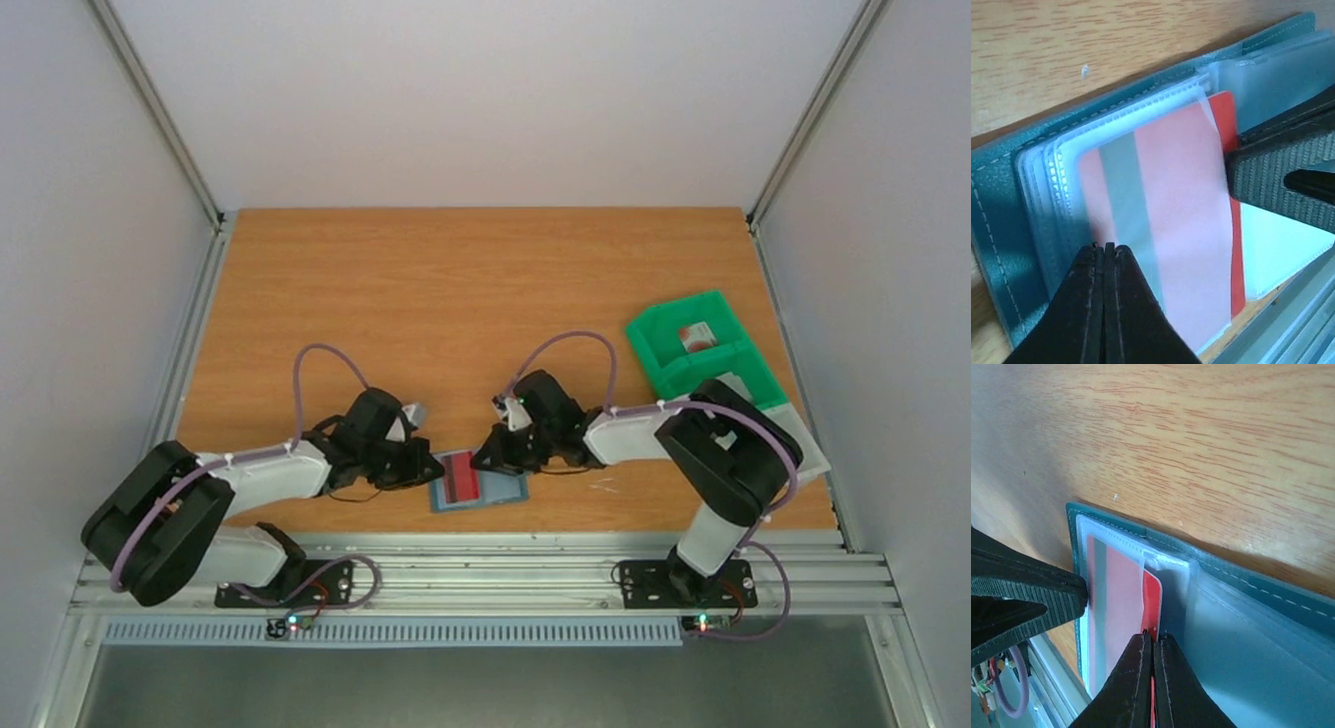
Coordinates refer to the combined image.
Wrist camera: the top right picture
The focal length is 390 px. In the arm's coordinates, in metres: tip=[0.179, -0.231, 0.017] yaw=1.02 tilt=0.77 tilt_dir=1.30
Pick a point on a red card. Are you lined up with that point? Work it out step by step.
Red card: at (1238, 257)
Going straight down, the gripper lands at: (1077, 249)
Offset right in the image ≈ 0.059 m
Offset up in the image ≈ -0.019 m
Image right, in the arm's axes = (cos(yaw), sin(yaw)) = (cos(1.02), sin(1.02)) = (0.523, 0.852)
Image up, in the arm's axes = (-sin(yaw), cos(yaw)) = (-0.852, 0.523)
Move = offset right × image right + offset up × image up = 0.059 × (0.523, 0.852) + (-0.019) × (-0.852, 0.523) = (0.047, 0.040) m
Target = tip + move = (0.179, -0.231) + (0.047, 0.040) = (0.226, -0.191) m
Distance to move = √(0.047² + 0.040²) = 0.062 m
Lined up (within 0.02 m)? 0.062 ≥ 0.02, so no
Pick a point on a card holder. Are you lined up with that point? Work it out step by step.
Card holder: at (991, 213)
Going straight down, the gripper lands at: (1077, 249)
Offset right in the image ≈ -0.024 m
Offset up in the image ≈ 0.019 m
Image right, in the arm's axes = (cos(yaw), sin(yaw)) = (cos(1.02), sin(1.02)) = (0.523, 0.852)
Image up, in the arm's axes = (-sin(yaw), cos(yaw)) = (-0.852, 0.523)
Move = offset right × image right + offset up × image up = -0.024 × (0.523, 0.852) + 0.019 × (-0.852, 0.523) = (-0.029, -0.011) m
Target = tip + move = (0.179, -0.231) + (-0.029, -0.011) = (0.150, -0.242) m
Distance to move = √((-0.029)² + (-0.011)²) = 0.031 m
Lined up (within 0.02 m)? 0.031 ≥ 0.02, so no
